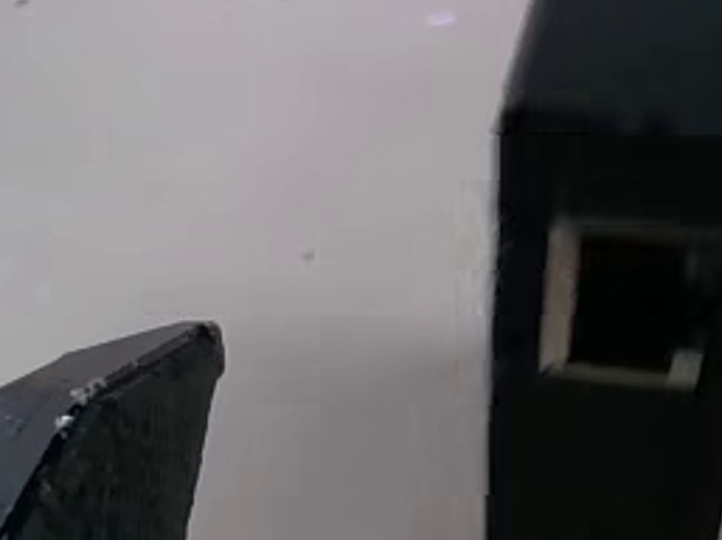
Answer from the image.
the depth at point (650, 66)? Answer: The range from the camera to point (650, 66) is 0.077 meters.
Q: distance between point (88, 381) and point (175, 423)? Answer: The distance of point (88, 381) from point (175, 423) is about 0.011 meters.
Let me know the depth of point (29, 502). Answer: Point (29, 502) is at a depth of 0.068 meters.
